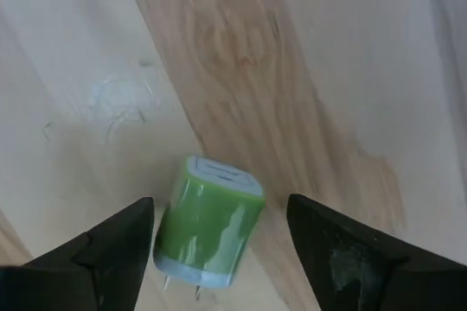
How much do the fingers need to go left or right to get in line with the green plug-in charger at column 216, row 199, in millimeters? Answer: left by 5
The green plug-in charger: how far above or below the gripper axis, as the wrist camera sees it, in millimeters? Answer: up by 15
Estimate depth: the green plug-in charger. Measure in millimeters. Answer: 84
